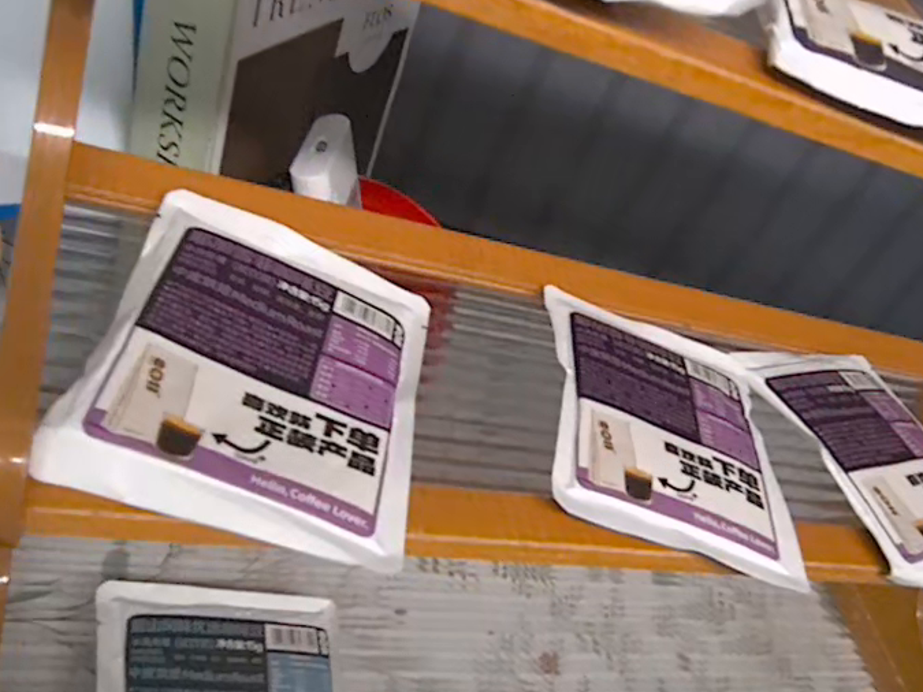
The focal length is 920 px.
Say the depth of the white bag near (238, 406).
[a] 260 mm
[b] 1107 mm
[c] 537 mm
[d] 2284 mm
[a]
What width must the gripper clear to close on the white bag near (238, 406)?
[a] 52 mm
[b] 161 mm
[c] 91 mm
[c]
